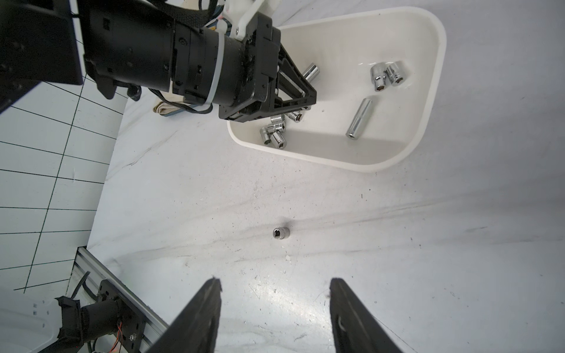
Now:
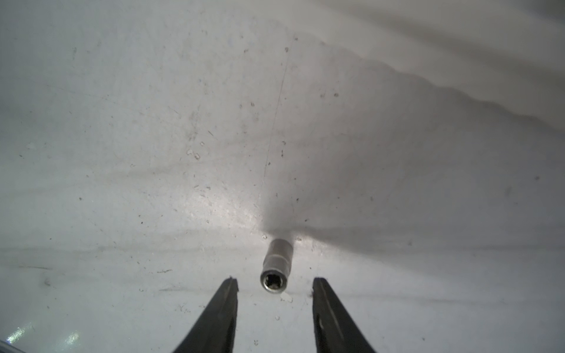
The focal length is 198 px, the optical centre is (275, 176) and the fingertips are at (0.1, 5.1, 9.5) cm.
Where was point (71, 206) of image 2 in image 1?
[208, 222]
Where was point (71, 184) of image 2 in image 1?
[210, 212]
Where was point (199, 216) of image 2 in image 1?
[254, 220]
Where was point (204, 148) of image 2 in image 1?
[259, 193]
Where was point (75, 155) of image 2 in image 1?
[215, 201]
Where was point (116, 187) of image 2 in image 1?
[226, 212]
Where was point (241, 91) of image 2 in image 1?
[271, 172]
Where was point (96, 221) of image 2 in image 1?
[215, 228]
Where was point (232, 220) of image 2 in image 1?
[266, 221]
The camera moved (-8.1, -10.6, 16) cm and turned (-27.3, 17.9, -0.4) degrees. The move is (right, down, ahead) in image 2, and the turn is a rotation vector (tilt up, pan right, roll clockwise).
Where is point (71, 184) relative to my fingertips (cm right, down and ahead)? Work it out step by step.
Same point in image 1: (210, 212)
Lens distortion: small, but non-square pixels can throw off triangulation
Estimated depth ≈ 13.9 cm
Right of the camera = (x − centre x) × depth / focal length = (71 − 275) × 13.9 / 198 = -14.3 cm
Down from the camera = (y − centre y) × depth / focal length = (184 − 176) × 13.9 / 198 = 0.6 cm
From the fingertips = (right, down, depth) − fingertips = (-14.3, 0.6, 13.9) − (0.1, 5.1, 9.5) = (-14.4, -4.5, 4.4) cm
Between the fingers? no
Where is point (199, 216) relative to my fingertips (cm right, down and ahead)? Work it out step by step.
Same point in image 1: (254, 220)
Lens distortion: small
Without the rotation = (254, 220) rotated by (27.3, -17.9, 0.4) degrees = (185, 122)
Parallax in y = 122 − 216 = -94 px
Pixels from centre = 122 − 176 = -54 px
Depth = (focal length × move down − pixels from centre × move ahead) / parallax = (198 × (-10.6) − (-54) × 16) / (-94) = (-2098.8 − (-864)) / (-94) = -1234.8 / (-94) = 13.1 cm
Right of the camera ≈ -5.1 cm
Down from the camera ≈ 2.5 cm
From the fingertips = (right, down, depth) − fingertips = (-5.1, 2.5, 13.1) − (0.1, 5.1, 9.5) = (-5.2, -2.6, 3.6) cm
Between the fingers? no
